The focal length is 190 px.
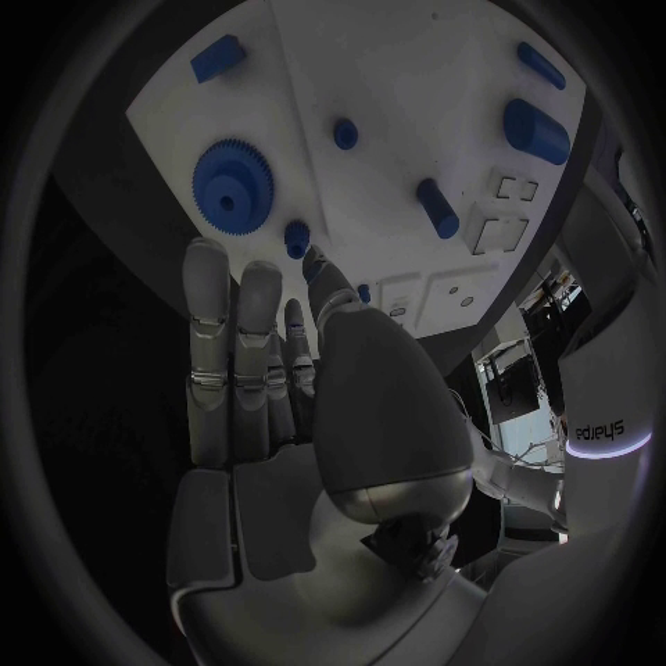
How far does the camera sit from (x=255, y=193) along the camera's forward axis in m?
0.111

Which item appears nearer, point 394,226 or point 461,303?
point 394,226

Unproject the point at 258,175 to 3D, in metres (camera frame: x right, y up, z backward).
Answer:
(-0.048, 0.086, -0.104)

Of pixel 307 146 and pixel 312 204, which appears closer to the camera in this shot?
pixel 307 146

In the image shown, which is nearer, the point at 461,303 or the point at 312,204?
the point at 312,204

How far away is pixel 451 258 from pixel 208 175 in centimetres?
24.9

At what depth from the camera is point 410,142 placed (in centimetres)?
9.0

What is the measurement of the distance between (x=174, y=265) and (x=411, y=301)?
0.988 feet

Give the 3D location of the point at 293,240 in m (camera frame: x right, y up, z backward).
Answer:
(-0.028, 0.057, -0.135)

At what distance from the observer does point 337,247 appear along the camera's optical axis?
173 millimetres

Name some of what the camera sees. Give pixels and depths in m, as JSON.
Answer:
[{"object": "gear", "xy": [232, 179], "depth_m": 0.095}, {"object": "small peg", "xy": [296, 240], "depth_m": 0.135}]

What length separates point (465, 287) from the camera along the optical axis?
8.61 inches

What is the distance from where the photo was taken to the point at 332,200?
12.5 centimetres

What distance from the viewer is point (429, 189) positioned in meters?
0.105

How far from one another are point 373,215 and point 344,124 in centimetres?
6.7

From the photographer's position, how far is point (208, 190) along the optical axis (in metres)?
0.097

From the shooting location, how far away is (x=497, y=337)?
108.9cm

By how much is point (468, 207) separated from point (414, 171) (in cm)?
8.2
